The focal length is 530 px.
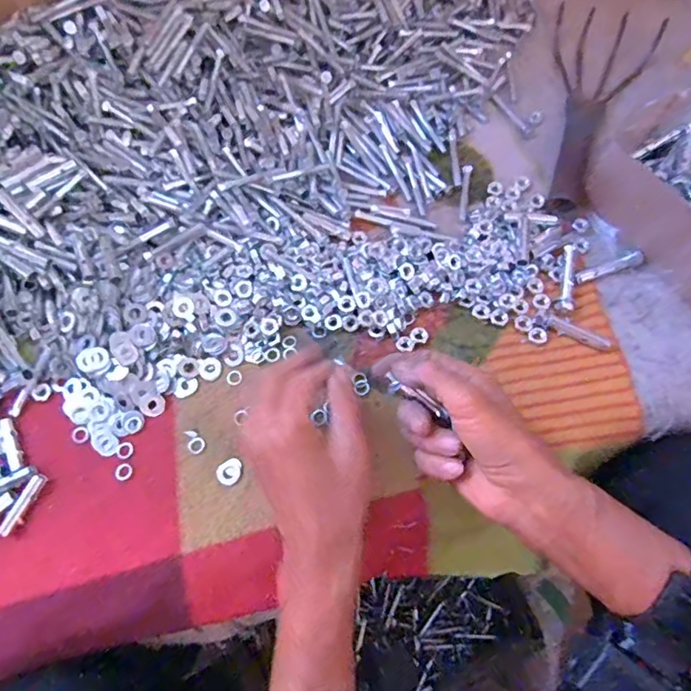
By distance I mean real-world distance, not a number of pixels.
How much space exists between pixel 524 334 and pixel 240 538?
258mm

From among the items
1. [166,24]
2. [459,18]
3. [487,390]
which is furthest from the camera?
[459,18]

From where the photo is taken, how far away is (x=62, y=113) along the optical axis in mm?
463

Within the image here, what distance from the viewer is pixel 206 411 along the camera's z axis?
1.307 ft

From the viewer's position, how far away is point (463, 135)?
47.8cm

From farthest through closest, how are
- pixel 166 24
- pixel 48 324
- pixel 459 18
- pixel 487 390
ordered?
pixel 459 18, pixel 166 24, pixel 48 324, pixel 487 390

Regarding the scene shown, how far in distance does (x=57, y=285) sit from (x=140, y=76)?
7.72 inches

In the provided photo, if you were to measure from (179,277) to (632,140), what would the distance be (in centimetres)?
35.5

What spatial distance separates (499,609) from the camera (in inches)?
24.51

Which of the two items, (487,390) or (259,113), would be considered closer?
(487,390)

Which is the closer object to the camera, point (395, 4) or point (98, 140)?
point (98, 140)

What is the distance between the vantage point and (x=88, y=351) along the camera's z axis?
39.6 cm

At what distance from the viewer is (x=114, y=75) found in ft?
1.513

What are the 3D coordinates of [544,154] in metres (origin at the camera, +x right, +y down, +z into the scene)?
(0.176, -0.168, 0.468)

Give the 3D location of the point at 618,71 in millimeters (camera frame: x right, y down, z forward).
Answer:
(258, -259, 499)

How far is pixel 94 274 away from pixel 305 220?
0.573ft

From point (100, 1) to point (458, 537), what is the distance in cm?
54.4

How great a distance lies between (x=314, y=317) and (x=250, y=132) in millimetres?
183

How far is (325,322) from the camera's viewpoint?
0.419 meters

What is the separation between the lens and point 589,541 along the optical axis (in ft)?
0.923

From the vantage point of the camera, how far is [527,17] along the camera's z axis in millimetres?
524

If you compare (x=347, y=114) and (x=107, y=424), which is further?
(x=347, y=114)

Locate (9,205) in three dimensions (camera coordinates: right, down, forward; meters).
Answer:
(-0.262, -0.110, 0.414)
